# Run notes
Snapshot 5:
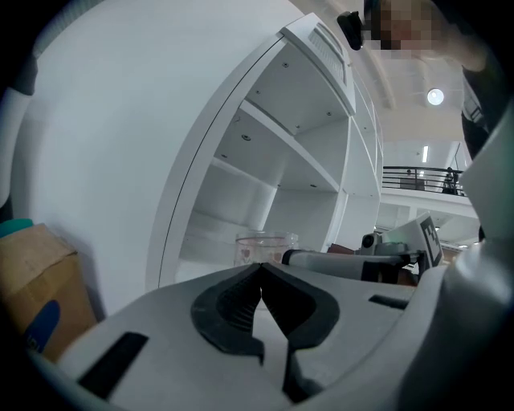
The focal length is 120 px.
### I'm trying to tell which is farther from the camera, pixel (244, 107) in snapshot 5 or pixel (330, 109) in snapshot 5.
pixel (330, 109) in snapshot 5

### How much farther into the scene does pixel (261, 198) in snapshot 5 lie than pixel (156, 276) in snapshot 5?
~34.3 centimeters

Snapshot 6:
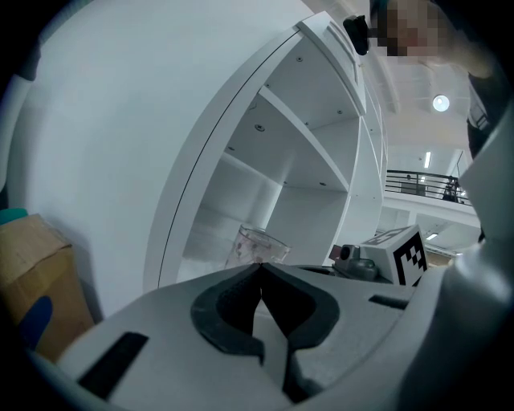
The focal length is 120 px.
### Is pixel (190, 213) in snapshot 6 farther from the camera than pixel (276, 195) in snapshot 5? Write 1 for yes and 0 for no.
0

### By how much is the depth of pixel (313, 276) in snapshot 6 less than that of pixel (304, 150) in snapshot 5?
9.8 centimeters

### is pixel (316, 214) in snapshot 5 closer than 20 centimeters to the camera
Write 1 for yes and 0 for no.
0

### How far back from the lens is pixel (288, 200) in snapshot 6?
~37.4 centimeters

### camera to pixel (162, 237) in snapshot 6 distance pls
~8.1 centimeters

